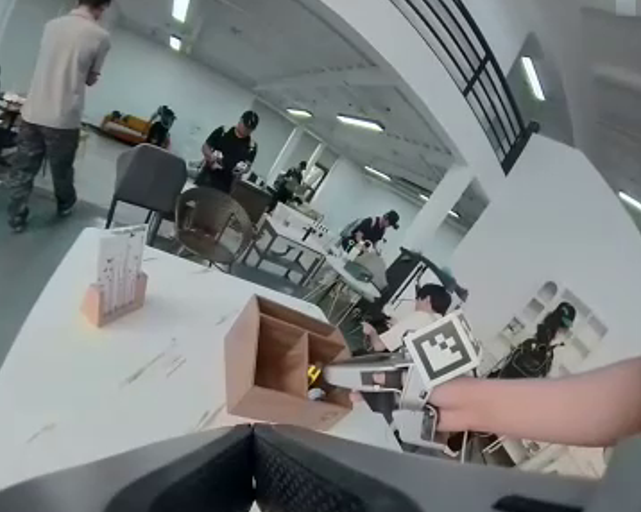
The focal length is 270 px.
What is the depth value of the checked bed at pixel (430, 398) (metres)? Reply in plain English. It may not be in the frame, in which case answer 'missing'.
missing
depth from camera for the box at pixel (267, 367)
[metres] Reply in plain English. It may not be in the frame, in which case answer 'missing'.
0.45m or so.
